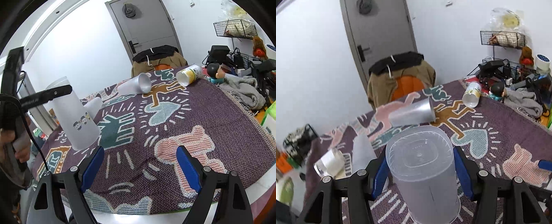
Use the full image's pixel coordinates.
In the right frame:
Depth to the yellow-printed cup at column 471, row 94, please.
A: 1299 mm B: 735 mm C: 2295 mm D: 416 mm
D
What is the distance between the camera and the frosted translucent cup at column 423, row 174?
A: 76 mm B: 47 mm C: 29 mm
A
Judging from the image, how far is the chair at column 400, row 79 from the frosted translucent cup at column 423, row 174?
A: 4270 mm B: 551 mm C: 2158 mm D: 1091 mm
D
